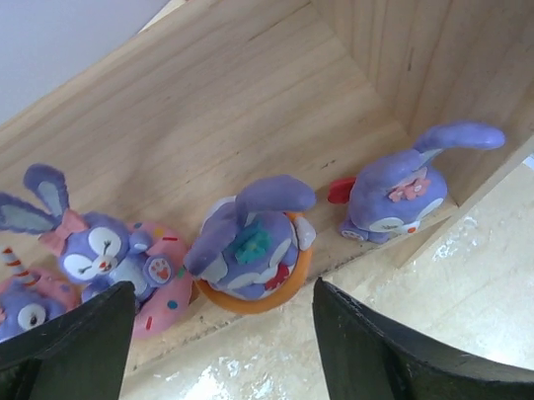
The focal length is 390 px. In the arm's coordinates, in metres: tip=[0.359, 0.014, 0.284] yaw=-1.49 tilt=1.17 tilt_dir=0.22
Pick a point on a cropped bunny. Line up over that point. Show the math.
Cropped bunny: at (248, 246)
Spot straight below the gripper: (222, 289)
Offset right in the picture ≈ 0.017 m
Offset up in the picture ≈ 0.010 m
Picture right, in the arm's axes = (cos(yaw), sin(yaw)) = (cos(-1.49), sin(-1.49)) = (0.081, -0.997)
Picture up, in the arm's axes = (-sin(yaw), cos(yaw)) = (0.997, 0.081)
Move = offset right × picture right + offset up × picture up = 0.017 × (0.081, -0.997) + 0.010 × (0.997, 0.081) = (0.011, -0.016) m
Target = tip + move = (0.359, 0.014) + (0.011, -0.016) = (0.370, -0.002) m
Length of the move = √(0.011² + (-0.016)²) = 0.019 m
Lined up before moving (within 0.02 m)? 0.019 < 0.02, so yes
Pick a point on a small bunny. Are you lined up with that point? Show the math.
Small bunny: at (101, 254)
Spot straight below the gripper: (222, 289)
Offset right in the picture ≈ -0.063 m
Offset up in the picture ≈ 0.021 m
Picture right, in the arm's axes = (cos(yaw), sin(yaw)) = (cos(-1.49), sin(-1.49)) = (0.081, -0.997)
Picture up, in the arm's axes = (-sin(yaw), cos(yaw)) = (0.997, 0.081)
Move = offset right × picture right + offset up × picture up = -0.063 × (0.081, -0.997) + 0.021 × (0.997, 0.081) = (0.016, 0.065) m
Target = tip + move = (0.359, 0.014) + (0.016, 0.065) = (0.375, 0.079) m
Length of the move = √(0.016² + 0.065²) = 0.067 m
Lined up (within 0.02 m)? 0.067 ≥ 0.02, so no
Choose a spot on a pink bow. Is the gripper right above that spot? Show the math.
Pink bow: at (72, 224)
Spot straight below the gripper: (222, 289)
Offset right in the picture ≈ -0.070 m
Offset up in the picture ≈ 0.032 m
Picture right, in the arm's axes = (cos(yaw), sin(yaw)) = (cos(-1.49), sin(-1.49)) = (0.081, -0.997)
Picture up, in the arm's axes = (-sin(yaw), cos(yaw)) = (0.997, 0.081)
Move = offset right × picture right + offset up × picture up = -0.070 × (0.081, -0.997) + 0.032 × (0.997, 0.081) = (0.026, 0.072) m
Target = tip + move = (0.359, 0.014) + (0.026, 0.072) = (0.385, 0.086) m
Length of the move = √(0.026² + 0.072²) = 0.077 m
Lined up (within 0.02 m)? 0.077 ≥ 0.02, so no
